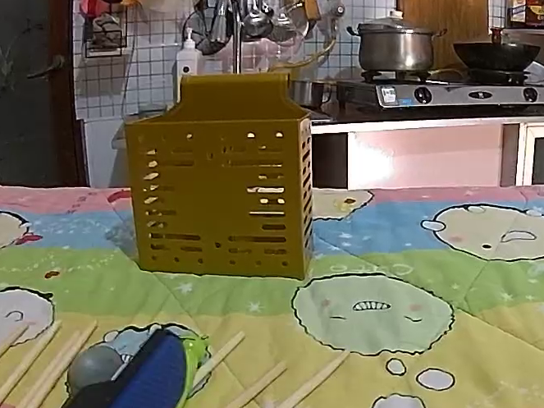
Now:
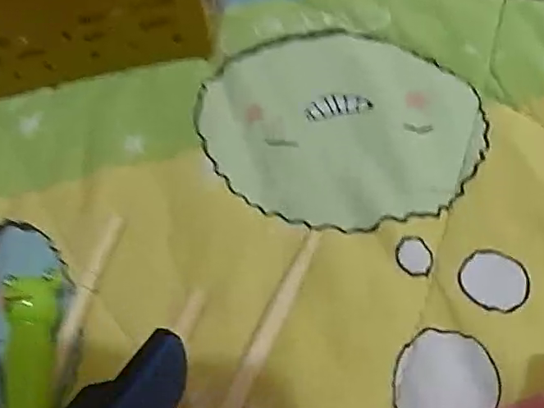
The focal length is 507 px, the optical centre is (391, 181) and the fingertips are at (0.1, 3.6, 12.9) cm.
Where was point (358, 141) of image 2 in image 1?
[378, 321]
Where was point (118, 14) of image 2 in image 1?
[252, 241]
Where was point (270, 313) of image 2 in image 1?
[315, 376]
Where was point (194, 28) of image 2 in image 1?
[296, 260]
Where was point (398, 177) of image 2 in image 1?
[396, 336]
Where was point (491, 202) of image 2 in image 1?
[445, 350]
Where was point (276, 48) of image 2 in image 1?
[342, 278]
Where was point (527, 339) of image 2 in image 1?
[446, 401]
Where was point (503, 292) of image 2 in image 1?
[439, 384]
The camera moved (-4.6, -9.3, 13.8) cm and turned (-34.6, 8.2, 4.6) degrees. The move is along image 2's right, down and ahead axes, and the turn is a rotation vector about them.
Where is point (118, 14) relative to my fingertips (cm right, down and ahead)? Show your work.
Match in image 1: (252, 241)
Lens distortion: too large to triangulate
Depth ≈ 20.2 cm
Right of the camera ≈ -12.7 cm
Down from the camera ≈ -7.8 cm
Offset = (right, down, depth) − fingertips = (-12.7, -7.8, 20.2) − (0.1, 3.6, 12.9) = (-12.8, -11.4, 7.3) cm
Between the fingers? no
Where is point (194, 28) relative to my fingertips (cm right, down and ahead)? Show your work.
Match in image 1: (296, 260)
Lens distortion: too large to triangulate
Depth ≈ 21.8 cm
Right of the camera ≈ -9.3 cm
Down from the camera ≈ -7.2 cm
Offset = (right, down, depth) − fingertips = (-9.3, -7.2, 21.8) − (0.1, 3.6, 12.9) = (-9.4, -10.8, 8.9) cm
Between the fingers? no
